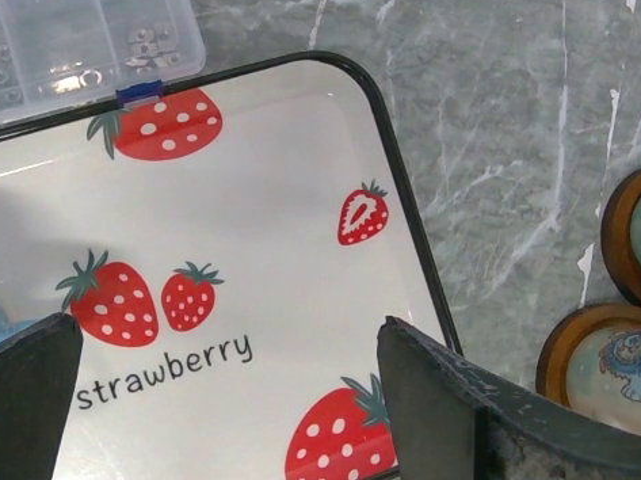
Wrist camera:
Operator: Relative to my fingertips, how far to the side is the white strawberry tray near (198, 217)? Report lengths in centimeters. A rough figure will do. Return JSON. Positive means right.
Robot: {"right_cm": -3}
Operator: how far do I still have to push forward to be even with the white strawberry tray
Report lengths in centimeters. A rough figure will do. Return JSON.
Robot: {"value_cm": 17}
